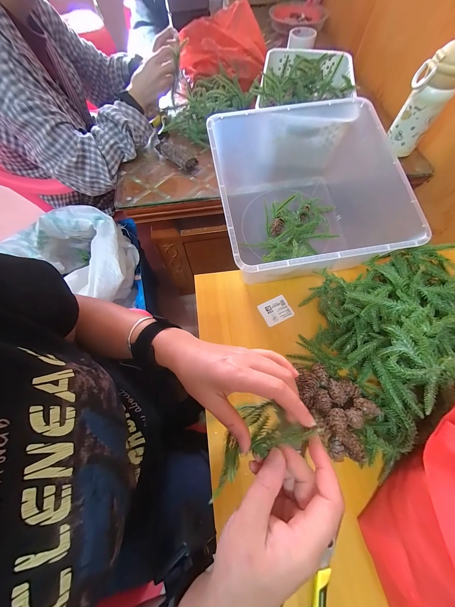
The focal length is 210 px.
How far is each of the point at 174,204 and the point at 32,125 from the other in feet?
1.083

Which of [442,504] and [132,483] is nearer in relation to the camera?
[442,504]

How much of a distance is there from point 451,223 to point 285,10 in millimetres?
1308

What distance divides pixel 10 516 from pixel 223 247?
0.676 metres

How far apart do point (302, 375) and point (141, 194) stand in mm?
526

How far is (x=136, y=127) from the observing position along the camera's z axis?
53.2 cm

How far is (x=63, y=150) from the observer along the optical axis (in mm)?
490

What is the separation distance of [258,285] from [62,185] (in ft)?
2.062

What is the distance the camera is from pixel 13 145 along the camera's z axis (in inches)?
21.47

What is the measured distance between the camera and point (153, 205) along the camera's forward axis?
1.646ft

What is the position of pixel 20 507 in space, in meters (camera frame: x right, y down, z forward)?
(-0.145, 0.144, 0.150)

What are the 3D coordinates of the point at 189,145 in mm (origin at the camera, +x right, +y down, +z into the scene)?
(-104, -437, 590)

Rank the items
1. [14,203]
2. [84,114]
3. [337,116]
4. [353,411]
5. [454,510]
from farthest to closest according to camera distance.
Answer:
[14,203], [84,114], [337,116], [353,411], [454,510]

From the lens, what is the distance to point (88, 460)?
7.26 inches

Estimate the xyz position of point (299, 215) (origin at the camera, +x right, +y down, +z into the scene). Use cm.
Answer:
(15.6, -19.2, 46.4)

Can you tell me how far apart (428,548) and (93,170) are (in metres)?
0.851

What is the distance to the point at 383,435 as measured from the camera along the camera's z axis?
315mm

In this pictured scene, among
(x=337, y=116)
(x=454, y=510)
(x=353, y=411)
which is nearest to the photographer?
(x=454, y=510)

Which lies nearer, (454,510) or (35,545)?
(35,545)

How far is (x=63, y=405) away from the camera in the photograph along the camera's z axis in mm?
182

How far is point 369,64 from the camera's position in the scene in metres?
0.809

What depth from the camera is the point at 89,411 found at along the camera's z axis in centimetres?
19.5

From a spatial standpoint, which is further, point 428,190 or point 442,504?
point 428,190
